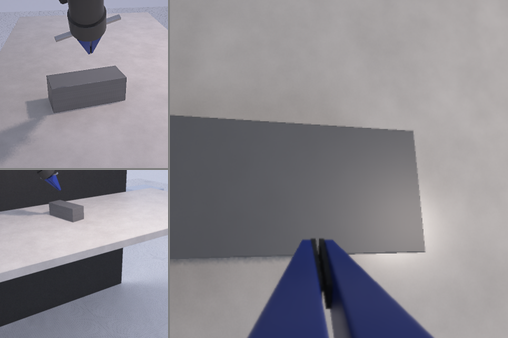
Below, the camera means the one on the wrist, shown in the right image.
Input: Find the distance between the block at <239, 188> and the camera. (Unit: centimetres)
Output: around 16.2 centimetres
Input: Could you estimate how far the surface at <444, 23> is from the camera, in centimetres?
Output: around 30.3 centimetres
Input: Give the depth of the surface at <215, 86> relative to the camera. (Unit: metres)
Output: around 0.223 metres
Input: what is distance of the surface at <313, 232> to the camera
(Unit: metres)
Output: around 0.171 metres
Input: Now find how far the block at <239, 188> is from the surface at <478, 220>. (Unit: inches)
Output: around 7.2 inches
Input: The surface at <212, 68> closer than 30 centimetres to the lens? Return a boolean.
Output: true
